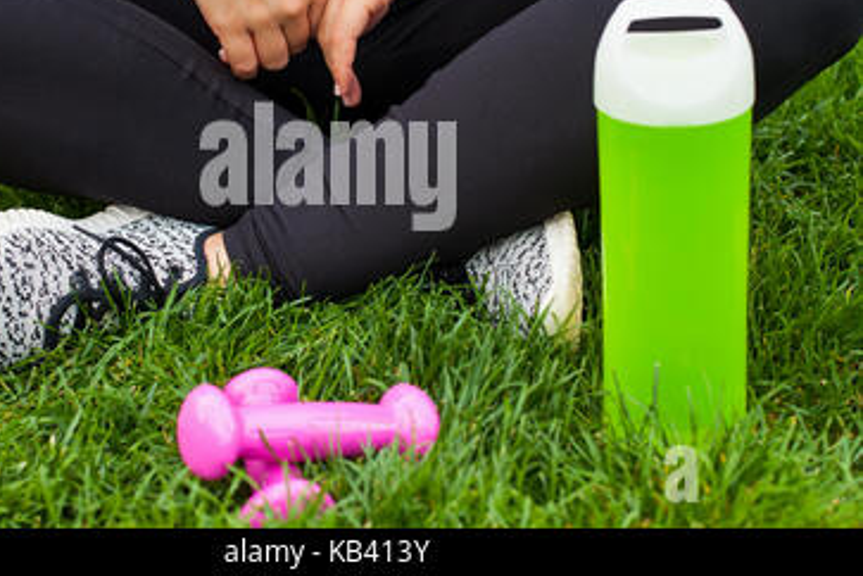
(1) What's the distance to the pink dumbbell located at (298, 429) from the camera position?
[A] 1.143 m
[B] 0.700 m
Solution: A
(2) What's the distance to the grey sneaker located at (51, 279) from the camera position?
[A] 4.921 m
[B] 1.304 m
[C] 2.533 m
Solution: B
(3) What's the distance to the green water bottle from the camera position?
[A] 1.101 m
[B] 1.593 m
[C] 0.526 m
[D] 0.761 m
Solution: A
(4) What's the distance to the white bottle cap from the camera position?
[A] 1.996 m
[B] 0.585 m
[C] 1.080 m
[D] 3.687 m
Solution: C
